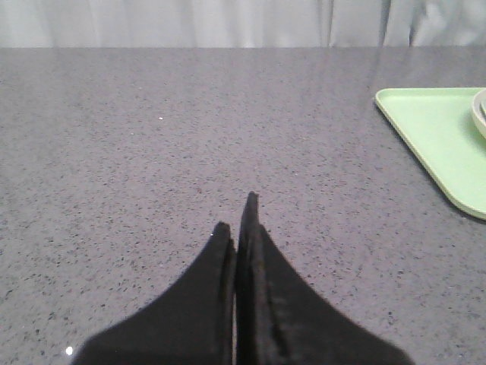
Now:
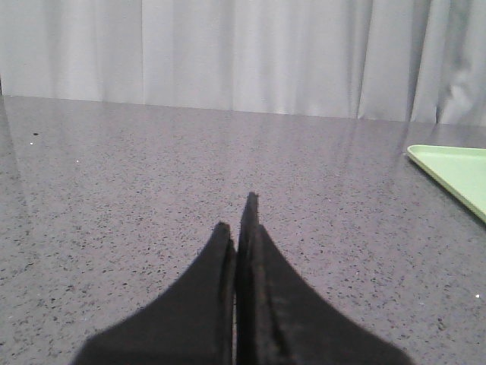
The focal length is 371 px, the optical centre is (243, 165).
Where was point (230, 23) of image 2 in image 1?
out of view
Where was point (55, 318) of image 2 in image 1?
[43, 355]
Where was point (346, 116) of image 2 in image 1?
[317, 45]
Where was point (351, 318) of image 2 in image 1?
hidden
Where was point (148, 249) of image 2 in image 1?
[121, 260]
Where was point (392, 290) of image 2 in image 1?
[348, 282]
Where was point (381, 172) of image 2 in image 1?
[348, 128]
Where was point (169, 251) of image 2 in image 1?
[141, 260]
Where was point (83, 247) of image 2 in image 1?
[57, 265]
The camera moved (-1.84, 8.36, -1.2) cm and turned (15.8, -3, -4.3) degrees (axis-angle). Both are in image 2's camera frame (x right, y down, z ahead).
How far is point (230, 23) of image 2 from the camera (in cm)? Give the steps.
Match in image 1: out of view, so can't triangulate
Depth ≈ 69.9 cm
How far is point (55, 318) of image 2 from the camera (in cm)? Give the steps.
Match in image 1: (43, 355)
Lens distortion: small
Corrected for the turn = (43, 355) rotated by (-15.8, 3, 4.3) degrees = (10, 481)
Parallax in y = 481 - 318 = 163 px
Pixels from centre = 481 - 165 = 316 px
Depth = (focal length × move down - pixels from centre × move ahead) / parallax = (371 × 8.36 - 316 × (-1.2)) / 163 = (3101.56 - (-379.2)) / 163 = 3480.76 / 163 = 21.4 cm
